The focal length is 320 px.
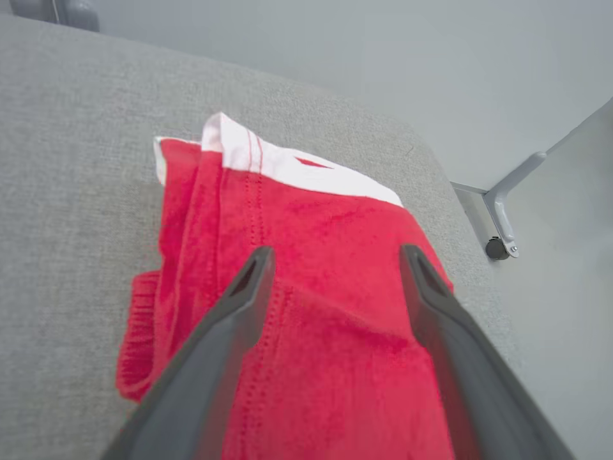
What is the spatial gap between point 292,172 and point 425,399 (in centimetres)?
11.2

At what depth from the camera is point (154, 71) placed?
243 mm

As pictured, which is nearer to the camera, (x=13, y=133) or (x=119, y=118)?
(x=13, y=133)

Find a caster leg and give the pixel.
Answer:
[497, 246]

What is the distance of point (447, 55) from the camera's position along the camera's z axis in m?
0.59

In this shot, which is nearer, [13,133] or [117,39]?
[13,133]

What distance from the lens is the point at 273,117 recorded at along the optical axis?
0.26m

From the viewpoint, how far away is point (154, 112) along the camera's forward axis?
21.7 cm

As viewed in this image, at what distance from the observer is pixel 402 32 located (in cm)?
54.1

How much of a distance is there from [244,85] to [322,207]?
178mm

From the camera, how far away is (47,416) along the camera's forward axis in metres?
0.12

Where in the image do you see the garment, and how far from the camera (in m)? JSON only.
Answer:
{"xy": [311, 210], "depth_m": 0.142}

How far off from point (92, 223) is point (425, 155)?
284mm

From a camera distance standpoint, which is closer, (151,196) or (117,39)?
(151,196)

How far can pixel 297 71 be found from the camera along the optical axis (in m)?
0.58

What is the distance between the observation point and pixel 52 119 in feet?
0.61

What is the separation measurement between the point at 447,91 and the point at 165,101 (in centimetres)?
62.8

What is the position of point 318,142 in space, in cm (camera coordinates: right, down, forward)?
(1.1, -7.1, 25.7)

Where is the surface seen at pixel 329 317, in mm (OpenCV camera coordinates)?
(9, 33, 118)
